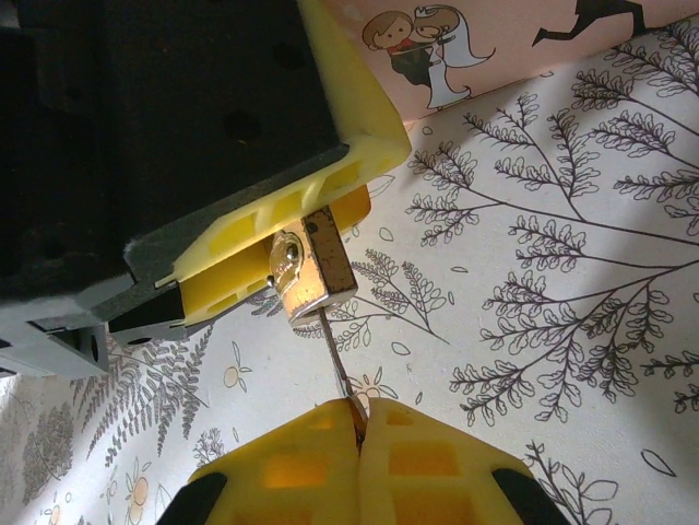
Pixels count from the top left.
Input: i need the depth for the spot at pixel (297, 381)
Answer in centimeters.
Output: 14.0 cm
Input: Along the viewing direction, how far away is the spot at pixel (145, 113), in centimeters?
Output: 6.1 cm
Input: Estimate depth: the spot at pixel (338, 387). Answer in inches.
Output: 5.1 in
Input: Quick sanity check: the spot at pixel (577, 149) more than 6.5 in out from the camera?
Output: no
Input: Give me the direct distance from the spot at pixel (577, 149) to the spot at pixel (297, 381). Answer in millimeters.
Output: 106 mm
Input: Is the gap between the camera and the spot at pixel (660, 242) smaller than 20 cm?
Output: yes
